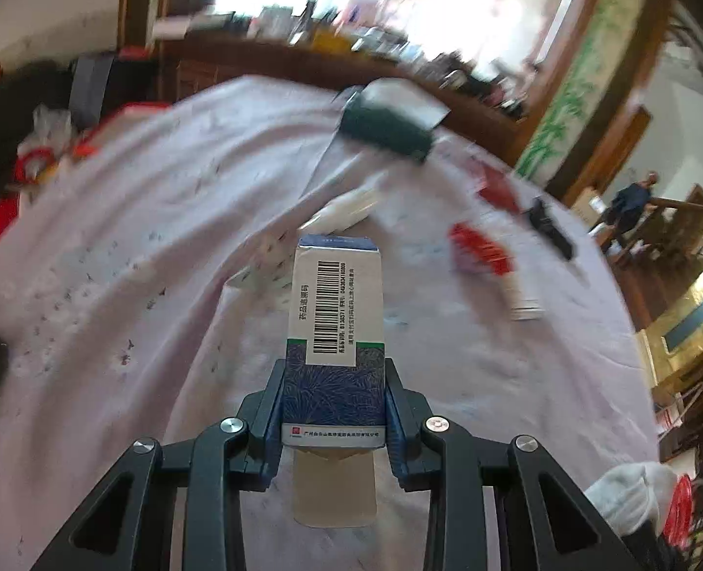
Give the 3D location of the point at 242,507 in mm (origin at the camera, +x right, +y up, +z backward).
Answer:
(-57, -120, -122)

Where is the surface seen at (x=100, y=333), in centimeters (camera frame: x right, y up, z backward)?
(-16.9, -3.2, -14.9)

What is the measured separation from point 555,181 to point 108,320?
1.145m

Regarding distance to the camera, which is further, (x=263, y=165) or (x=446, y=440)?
(x=263, y=165)

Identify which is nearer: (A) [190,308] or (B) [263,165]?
(A) [190,308]

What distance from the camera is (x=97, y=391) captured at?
12.8cm

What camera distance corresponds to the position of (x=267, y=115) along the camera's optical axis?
0.404 meters

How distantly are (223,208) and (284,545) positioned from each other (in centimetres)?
26.5

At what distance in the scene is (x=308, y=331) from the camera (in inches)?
3.56

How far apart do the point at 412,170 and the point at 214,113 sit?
0.315 metres

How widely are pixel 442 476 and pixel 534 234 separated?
0.465 meters

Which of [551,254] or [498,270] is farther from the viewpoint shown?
[551,254]

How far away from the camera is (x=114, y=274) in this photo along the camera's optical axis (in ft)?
0.584

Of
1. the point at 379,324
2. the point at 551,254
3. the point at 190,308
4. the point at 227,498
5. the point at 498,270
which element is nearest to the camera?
the point at 227,498

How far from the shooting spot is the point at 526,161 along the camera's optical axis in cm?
82.4

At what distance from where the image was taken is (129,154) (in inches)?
10.53

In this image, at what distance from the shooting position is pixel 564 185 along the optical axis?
2.504 feet

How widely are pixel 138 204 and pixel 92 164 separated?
131mm

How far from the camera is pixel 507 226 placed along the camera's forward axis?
1.286 ft

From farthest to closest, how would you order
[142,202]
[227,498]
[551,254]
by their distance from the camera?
[551,254], [142,202], [227,498]

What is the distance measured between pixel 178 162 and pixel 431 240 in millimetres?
295

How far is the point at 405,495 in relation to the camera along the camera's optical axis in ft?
0.489

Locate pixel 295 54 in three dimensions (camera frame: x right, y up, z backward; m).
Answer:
(-0.134, 0.594, -0.596)
